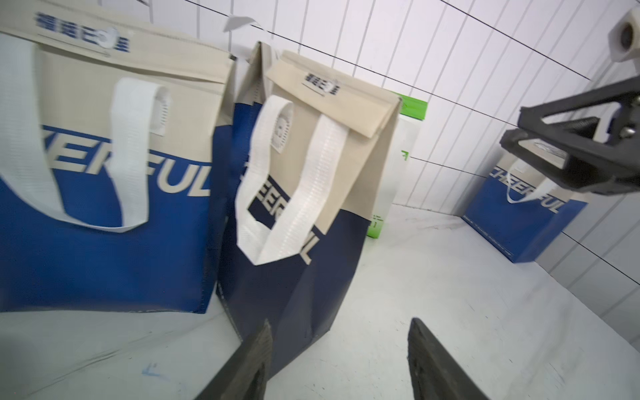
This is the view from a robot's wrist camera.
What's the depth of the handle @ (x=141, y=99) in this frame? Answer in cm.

15.0

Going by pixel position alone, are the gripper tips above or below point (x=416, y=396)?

above

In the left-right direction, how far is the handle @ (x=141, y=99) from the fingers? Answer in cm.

12.8 to the left

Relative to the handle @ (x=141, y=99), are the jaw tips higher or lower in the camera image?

lower

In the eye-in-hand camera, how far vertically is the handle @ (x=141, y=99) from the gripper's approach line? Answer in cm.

7.8 up

